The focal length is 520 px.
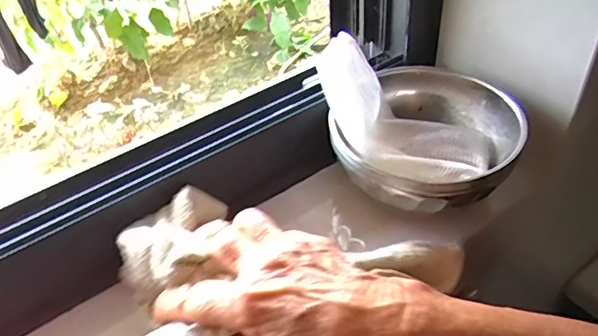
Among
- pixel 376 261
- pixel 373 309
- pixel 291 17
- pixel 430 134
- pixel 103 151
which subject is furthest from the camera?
pixel 291 17

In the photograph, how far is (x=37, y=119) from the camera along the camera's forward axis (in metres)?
2.607

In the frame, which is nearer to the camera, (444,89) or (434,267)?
(434,267)

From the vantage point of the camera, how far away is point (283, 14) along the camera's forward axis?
2742mm

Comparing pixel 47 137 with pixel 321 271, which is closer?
pixel 321 271

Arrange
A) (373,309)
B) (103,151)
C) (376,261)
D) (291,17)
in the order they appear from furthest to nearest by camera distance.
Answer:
(291,17), (103,151), (376,261), (373,309)

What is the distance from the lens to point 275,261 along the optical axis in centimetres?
28.0

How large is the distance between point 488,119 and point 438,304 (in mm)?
188

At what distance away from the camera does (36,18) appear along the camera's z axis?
2.129m

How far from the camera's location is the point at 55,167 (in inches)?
101.36

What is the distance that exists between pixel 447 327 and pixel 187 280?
144mm

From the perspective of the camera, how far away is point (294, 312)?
25.6 cm

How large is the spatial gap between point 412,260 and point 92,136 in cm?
235.9

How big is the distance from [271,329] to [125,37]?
2775 mm

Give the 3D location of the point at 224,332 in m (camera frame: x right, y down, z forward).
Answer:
(-0.040, 0.087, 0.277)

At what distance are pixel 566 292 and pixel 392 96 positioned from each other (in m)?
0.371

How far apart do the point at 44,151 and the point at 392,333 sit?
106.67 inches

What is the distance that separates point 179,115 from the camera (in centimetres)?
276.1

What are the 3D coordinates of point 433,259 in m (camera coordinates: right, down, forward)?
(0.087, 0.059, 0.335)

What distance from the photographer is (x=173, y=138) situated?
0.446m

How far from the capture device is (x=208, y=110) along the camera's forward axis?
2.548 metres

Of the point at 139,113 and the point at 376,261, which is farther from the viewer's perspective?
the point at 139,113

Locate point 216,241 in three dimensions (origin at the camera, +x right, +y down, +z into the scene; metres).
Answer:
(-0.048, 0.043, 0.301)
